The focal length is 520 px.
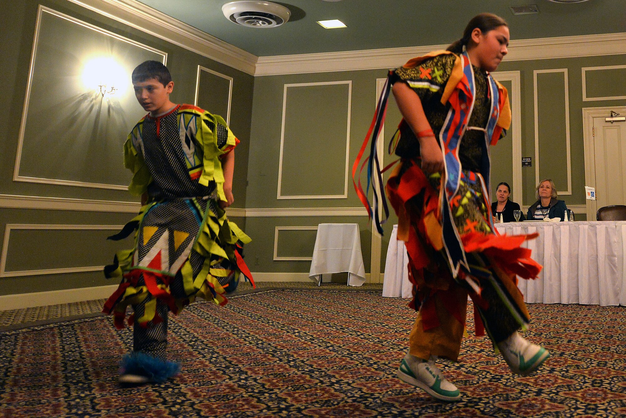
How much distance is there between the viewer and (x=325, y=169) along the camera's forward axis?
7.12 metres

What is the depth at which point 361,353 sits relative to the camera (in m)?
2.43

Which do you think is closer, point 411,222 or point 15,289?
point 411,222

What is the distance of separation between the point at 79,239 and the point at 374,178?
4.14 m

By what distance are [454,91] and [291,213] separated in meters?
5.68

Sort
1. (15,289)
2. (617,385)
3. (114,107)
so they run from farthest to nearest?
(114,107) > (15,289) > (617,385)

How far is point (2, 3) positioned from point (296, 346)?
387 centimetres

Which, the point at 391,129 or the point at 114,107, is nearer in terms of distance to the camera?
the point at 114,107

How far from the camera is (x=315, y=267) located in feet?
21.1

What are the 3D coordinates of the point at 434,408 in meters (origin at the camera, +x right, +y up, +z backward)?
(0.36, -0.59, -1.55)

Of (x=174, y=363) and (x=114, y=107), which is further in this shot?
(x=114, y=107)

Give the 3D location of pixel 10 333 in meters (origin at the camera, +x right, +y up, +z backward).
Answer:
(-1.73, -0.71, -2.98)

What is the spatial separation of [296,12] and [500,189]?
3.00 m

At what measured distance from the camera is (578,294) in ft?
14.7

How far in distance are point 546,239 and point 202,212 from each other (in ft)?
11.8

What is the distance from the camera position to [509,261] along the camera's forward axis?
54.9 inches

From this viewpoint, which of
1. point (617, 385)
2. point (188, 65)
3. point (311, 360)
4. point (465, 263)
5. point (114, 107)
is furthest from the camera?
point (188, 65)

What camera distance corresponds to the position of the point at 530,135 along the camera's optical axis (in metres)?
6.50

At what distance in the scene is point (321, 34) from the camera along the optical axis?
6547 mm

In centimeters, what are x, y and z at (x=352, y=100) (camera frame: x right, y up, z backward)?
(54, 149, -712)

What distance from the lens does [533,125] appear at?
6.50 m

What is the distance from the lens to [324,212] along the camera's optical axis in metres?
7.01

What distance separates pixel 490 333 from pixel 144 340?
1165 millimetres
